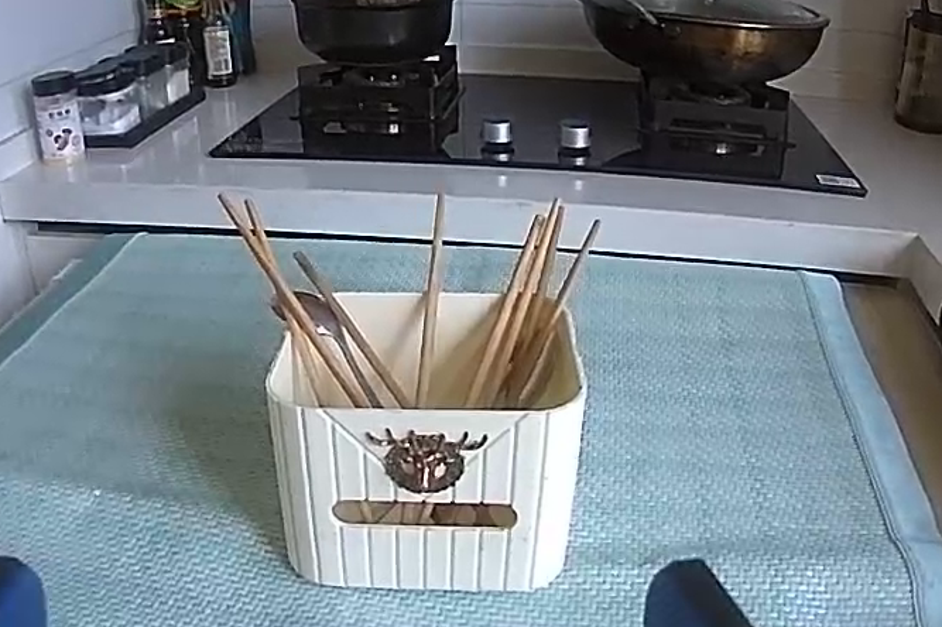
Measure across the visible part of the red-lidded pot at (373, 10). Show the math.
Physical size ≈ 20.8 cm
Opposite edges: (293, 4), (452, 4)
Size in the image = 452 − 293 = 159 px
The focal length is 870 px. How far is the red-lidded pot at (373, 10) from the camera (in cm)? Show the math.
Distance = focal length × physical size / size in the image = 870 × 20.8 / 159 = 113.8 cm
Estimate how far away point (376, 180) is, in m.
0.913
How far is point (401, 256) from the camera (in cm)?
86.6
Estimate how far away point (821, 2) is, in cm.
115.6
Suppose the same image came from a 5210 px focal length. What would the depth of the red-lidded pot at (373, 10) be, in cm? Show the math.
Distance = focal length × physical size / size in the image = 5210 × 20.8 / 159 = 681.6 cm
